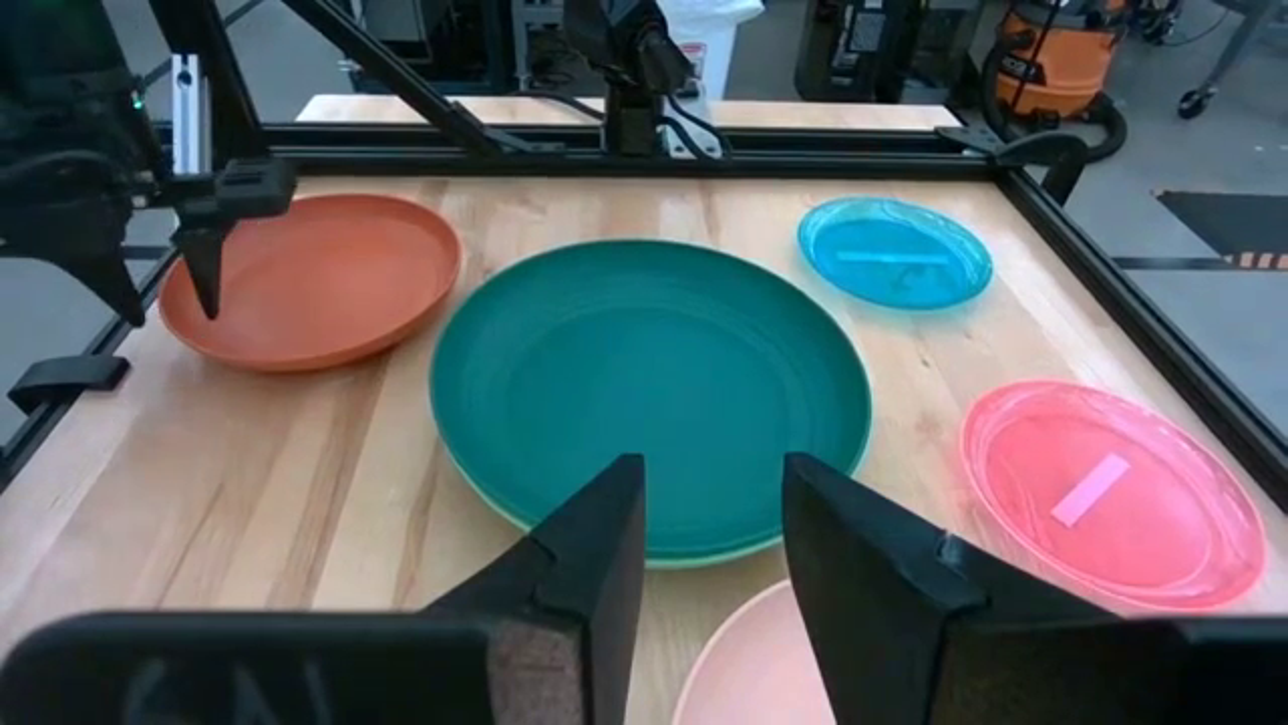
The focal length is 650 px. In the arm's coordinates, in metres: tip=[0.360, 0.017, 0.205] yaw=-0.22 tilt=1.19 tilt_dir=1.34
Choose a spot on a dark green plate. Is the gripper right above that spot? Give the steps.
Dark green plate: at (632, 345)
Going straight down, the gripper lands: below the picture
Gap right in the picture: about -0.016 m
Gap up in the picture: about 0.254 m
Picture right, in the arm's axes = (cos(yaw), sin(yaw)) = (cos(-0.22), sin(-0.22)) = (0.976, -0.218)
Picture up, in the arm's axes = (-sin(yaw), cos(yaw)) = (0.218, 0.976)
Move = gap right * picture right + gap up * picture up = -0.016 * (0.976, -0.218) + 0.254 * (0.218, 0.976) = (0.040, 0.251) m
Target = tip + move = (0.360, 0.017) + (0.040, 0.251) = (0.400, 0.268) m
Distance to move = sqrt(0.040^2 + 0.251^2) = 0.254 m
Lined up (within 0.02 m)? 0.254 >= 0.02, so no
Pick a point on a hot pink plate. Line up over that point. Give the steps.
Hot pink plate: at (1101, 486)
Going straight down, the gripper lands: below the picture
Gap right in the picture: about 0.254 m
Gap up in the picture: about 0.159 m
Picture right, in the arm's axes = (cos(yaw), sin(yaw)) = (cos(-0.22), sin(-0.22)) = (0.976, -0.218)
Picture up, in the arm's axes = (-sin(yaw), cos(yaw)) = (0.218, 0.976)
Move = gap right * picture right + gap up * picture up = 0.254 * (0.976, -0.218) + 0.159 * (0.218, 0.976) = (0.283, 0.100) m
Target = tip + move = (0.360, 0.017) + (0.283, 0.100) = (0.643, 0.117) m
Distance to move = sqrt(0.283^2 + 0.100^2) = 0.300 m
Already lined up (within 0.02 m)? 0.300 >= 0.02, so no
